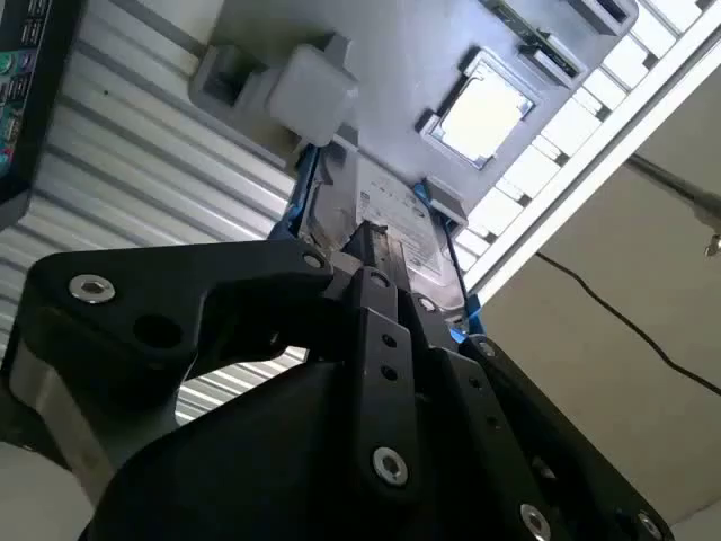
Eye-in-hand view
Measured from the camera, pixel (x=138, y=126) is 32 cm away.
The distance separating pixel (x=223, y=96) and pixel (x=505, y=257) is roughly 26 cm.
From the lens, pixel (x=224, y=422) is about 7 cm away.
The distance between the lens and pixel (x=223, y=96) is 29 cm.
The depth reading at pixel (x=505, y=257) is 39 cm.
